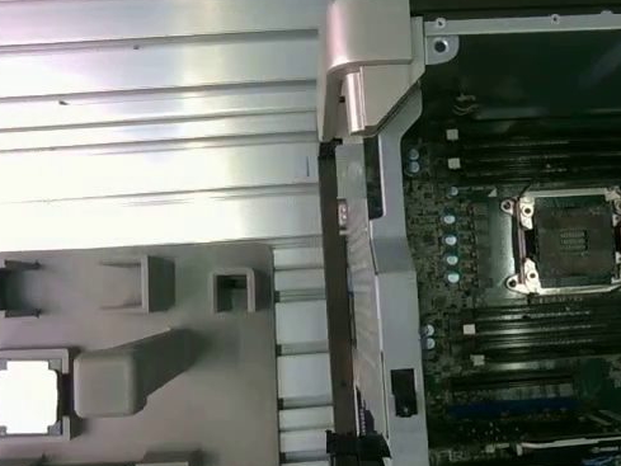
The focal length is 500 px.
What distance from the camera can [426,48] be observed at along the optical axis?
219 mm

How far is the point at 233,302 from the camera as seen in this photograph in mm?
360

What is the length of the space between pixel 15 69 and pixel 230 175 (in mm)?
182

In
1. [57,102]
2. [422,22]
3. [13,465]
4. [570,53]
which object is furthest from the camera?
[57,102]

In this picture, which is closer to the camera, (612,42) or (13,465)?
(612,42)

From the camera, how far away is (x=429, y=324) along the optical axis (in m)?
0.347

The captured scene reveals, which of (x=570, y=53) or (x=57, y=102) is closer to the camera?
(x=570, y=53)

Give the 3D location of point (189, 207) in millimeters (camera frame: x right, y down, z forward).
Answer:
(-90, -19, 380)

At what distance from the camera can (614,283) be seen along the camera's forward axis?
354 mm

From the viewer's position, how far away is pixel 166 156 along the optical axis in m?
0.384

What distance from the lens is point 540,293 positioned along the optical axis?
35.4cm

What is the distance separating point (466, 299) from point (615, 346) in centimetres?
11.4

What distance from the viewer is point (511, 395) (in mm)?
346

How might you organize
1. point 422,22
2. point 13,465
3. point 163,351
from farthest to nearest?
point 13,465, point 163,351, point 422,22

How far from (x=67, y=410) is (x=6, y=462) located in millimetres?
51

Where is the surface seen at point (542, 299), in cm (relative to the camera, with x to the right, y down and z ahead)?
(16.8, 4.7, 35.3)

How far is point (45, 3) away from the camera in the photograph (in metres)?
0.396

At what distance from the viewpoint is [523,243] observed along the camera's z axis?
354 mm

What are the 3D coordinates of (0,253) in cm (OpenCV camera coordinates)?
(-22.7, 1.5, 37.3)

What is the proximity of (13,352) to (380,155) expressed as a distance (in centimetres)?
29.5

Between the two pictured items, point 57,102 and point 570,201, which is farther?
point 57,102

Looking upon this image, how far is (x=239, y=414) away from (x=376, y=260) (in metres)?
0.206

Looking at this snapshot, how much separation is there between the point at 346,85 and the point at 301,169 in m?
0.159
